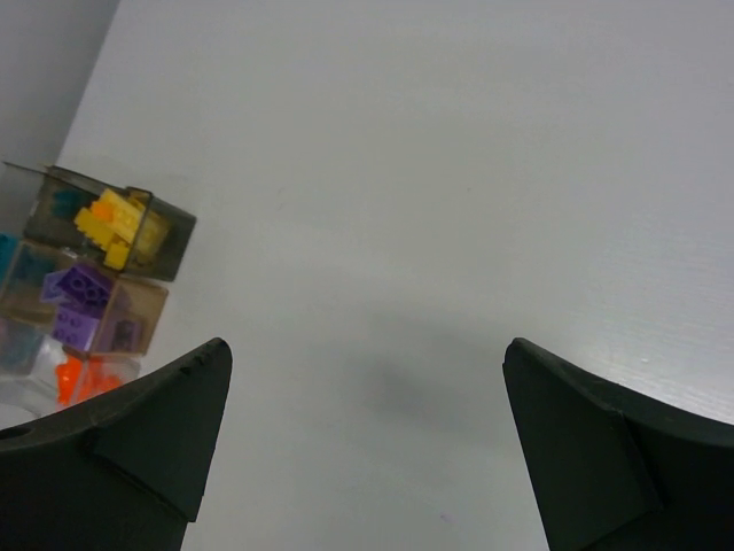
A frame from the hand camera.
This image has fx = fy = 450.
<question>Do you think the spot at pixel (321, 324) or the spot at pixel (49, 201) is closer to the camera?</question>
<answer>The spot at pixel (321, 324).</answer>
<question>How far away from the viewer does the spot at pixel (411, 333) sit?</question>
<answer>36.5 cm.</answer>
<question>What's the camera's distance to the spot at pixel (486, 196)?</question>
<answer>36.7 cm.</answer>
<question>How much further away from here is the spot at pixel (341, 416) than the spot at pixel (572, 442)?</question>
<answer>27.3 cm.</answer>
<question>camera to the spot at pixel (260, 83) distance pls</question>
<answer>48.0 cm.</answer>
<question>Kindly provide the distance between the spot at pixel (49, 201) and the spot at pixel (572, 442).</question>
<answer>56.1 cm.</answer>
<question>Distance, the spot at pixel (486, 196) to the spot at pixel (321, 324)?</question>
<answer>17.6 cm.</answer>
